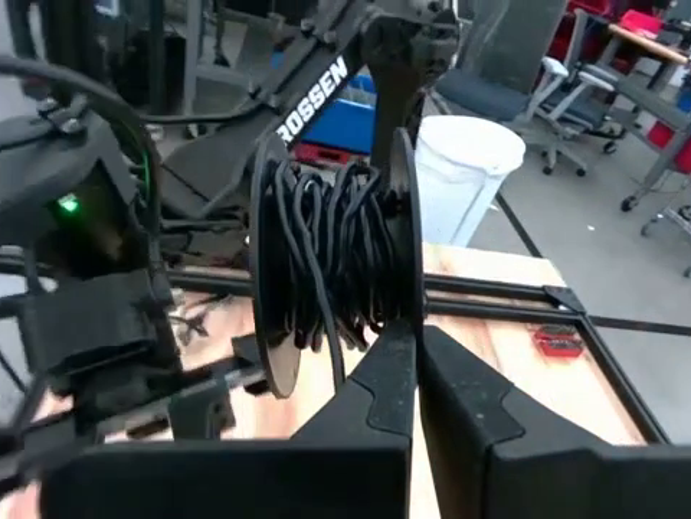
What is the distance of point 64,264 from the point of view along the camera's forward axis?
0.23 m

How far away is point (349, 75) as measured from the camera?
37.4 centimetres

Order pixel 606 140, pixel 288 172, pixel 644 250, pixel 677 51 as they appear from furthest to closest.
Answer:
pixel 606 140, pixel 677 51, pixel 644 250, pixel 288 172

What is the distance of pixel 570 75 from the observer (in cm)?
314.8

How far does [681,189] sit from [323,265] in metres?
3.65

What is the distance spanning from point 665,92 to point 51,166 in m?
4.08

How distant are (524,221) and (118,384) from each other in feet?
9.14

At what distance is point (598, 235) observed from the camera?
9.234ft

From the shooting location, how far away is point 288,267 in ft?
0.40

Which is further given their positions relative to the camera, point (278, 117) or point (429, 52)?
point (429, 52)

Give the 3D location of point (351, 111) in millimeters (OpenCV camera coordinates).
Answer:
(29, -607, 1923)

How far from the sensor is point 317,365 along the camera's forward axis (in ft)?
1.90

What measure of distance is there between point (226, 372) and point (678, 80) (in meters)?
3.91

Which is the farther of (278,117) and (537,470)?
(278,117)

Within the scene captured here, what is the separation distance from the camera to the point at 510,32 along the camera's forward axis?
2.68 metres

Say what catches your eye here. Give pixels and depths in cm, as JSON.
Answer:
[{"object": "black spool", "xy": [334, 267], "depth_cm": 11.9}]

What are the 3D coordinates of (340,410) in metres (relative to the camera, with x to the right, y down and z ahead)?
(-0.001, 0.021, 0.065)

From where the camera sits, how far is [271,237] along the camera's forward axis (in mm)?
122
